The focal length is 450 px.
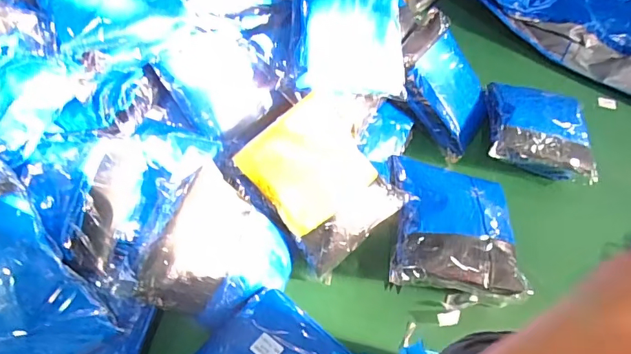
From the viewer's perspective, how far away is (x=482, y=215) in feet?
2.629

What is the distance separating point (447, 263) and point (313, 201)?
243 mm

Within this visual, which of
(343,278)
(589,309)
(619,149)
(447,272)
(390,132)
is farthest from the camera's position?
(619,149)

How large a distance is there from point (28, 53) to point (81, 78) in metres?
0.075

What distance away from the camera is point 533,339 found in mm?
328

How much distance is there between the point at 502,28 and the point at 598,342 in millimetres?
1123

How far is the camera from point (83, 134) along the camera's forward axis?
2.362 ft

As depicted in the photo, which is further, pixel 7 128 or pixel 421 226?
pixel 421 226

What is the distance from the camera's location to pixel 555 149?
0.907 meters

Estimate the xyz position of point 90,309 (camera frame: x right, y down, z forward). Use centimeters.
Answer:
(-27.5, 16.2, 54.8)

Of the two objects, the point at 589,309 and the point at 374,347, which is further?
the point at 374,347

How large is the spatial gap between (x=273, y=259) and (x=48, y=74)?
42.5 centimetres

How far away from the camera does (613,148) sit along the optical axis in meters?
1.050

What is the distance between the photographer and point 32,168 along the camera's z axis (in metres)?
0.625

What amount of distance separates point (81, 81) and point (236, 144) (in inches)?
10.53

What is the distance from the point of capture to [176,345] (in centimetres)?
68.7

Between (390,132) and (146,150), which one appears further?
(390,132)

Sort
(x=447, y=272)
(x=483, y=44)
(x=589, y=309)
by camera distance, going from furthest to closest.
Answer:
1. (x=483, y=44)
2. (x=447, y=272)
3. (x=589, y=309)

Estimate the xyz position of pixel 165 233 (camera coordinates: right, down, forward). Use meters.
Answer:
(-0.205, 0.077, 0.615)

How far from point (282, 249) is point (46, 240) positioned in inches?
13.70

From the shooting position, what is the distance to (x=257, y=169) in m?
0.741

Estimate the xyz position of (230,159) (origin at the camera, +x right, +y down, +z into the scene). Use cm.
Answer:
(-14.9, -3.1, 79.0)

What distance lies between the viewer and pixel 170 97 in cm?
80.0
